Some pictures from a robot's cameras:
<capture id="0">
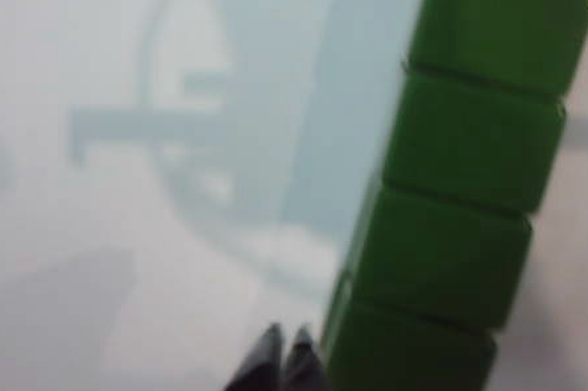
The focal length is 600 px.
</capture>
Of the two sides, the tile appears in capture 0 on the right.
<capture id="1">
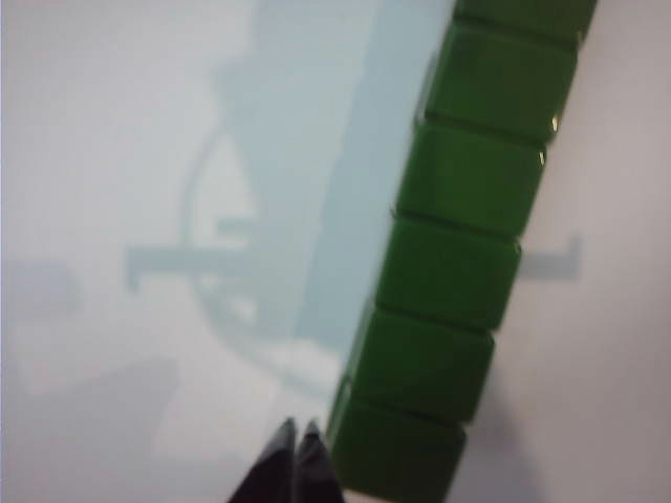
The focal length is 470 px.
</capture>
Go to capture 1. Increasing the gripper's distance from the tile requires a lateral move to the left.
